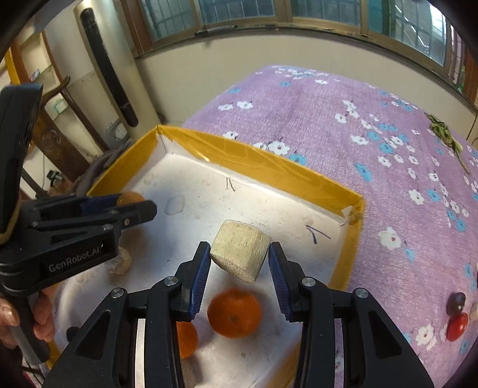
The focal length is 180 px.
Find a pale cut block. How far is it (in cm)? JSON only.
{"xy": [239, 247], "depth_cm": 10.5}
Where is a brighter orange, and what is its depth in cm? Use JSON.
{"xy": [234, 314], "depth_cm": 9.4}
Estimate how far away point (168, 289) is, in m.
0.07
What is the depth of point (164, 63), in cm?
115.3
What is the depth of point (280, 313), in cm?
11.3
